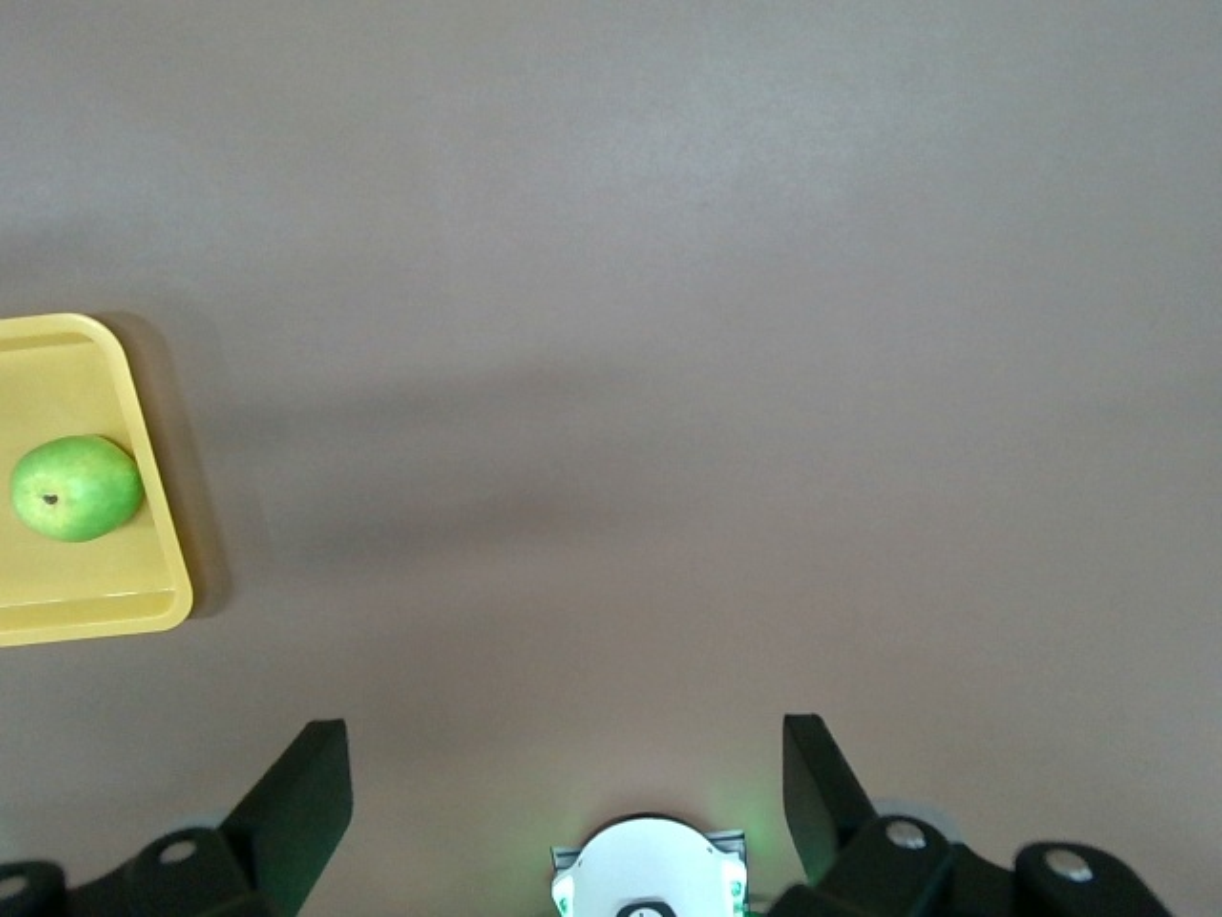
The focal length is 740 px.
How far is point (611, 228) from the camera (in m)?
0.546
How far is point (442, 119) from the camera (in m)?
0.526
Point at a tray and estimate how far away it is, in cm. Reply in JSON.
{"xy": [117, 583], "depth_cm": 63.0}
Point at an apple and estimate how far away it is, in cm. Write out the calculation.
Position in the image: (73, 488)
Endpoints: (59, 440), (92, 538)
Apparent size = √((92 − 59)² + (538 − 440)²) = 103 px
True size ≈ 7.8 cm
Distance from the camera = focal length × true size / apparent size = 740 × 7.8 / 103 = 56.0 cm
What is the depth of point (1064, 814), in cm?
68.8
